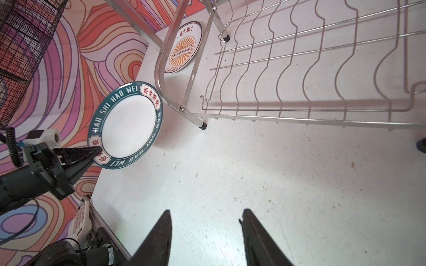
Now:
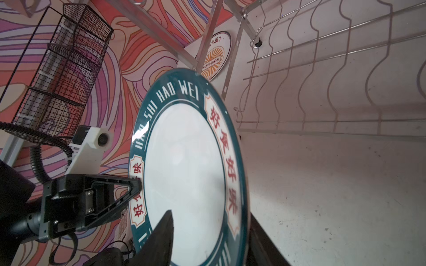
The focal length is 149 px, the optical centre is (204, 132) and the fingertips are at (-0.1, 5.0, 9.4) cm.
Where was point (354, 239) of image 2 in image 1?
[288, 206]
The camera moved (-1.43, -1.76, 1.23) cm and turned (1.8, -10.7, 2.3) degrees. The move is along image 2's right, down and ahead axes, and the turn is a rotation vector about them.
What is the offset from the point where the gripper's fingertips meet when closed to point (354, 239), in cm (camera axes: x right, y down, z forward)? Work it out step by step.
Same point in image 1: (288, 206)
Lens distortion: small
Without the rotation = (288, 206) rotated by (-1.8, 10.7, -2.3) degrees = (335, 218)
Shift in y = 218 − 239 = -21 px
Pixels from centre = 218 − 132 = 86 px
Depth = (focal length × move down − pixels from centre × move ahead) / shift = (149 × (-1.76) − 86 × 1.23) / (-21) = (-262.24 − 105.78) / (-21) = -368.02 / (-21) = 17.5 cm
Right of the camera ≈ 17.6 cm
Down from the camera ≈ 11.7 cm
From the fingertips = (right, down, depth) − fingertips = (17.6, 11.7, 17.5) − (-0.1, 5.0, 9.4) = (17.7, 6.7, 8.1) cm
Between the fingers? no
